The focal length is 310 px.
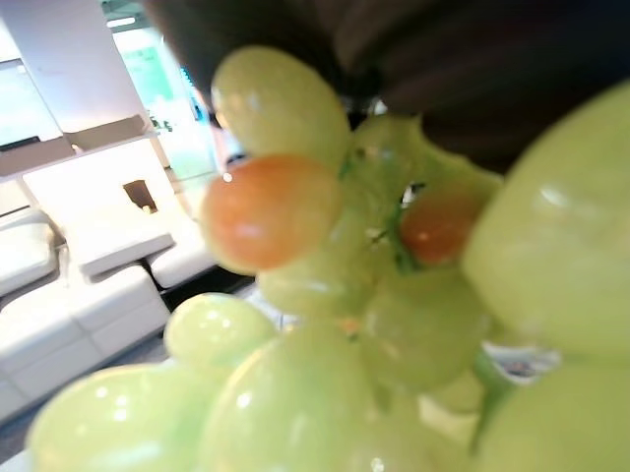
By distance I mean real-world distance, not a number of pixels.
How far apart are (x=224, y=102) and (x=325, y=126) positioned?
2.1 centimetres

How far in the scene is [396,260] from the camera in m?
0.076

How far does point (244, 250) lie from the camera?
64 mm

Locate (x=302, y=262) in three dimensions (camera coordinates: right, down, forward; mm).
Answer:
(-4, 2, 71)

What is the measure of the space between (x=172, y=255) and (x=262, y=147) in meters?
1.551

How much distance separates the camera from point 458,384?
0.067 meters

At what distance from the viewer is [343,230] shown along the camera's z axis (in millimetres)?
69

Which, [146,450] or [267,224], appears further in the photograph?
[146,450]

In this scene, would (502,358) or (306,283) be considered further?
(502,358)

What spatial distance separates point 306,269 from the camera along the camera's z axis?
0.073 m

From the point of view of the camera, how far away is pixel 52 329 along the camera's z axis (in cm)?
113.3

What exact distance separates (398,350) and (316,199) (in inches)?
1.39

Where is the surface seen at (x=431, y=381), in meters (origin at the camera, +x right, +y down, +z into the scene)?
(0.023, 0.026, 0.063)

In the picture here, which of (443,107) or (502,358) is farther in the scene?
(502,358)

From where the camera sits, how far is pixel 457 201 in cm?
6.9

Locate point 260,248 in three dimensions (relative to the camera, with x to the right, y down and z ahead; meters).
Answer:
(-0.013, -0.001, 0.063)

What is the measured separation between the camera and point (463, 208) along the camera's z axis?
0.224 ft

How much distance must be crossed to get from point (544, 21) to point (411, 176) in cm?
3.6

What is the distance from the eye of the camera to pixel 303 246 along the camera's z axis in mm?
66

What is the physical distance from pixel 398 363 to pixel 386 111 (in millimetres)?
55
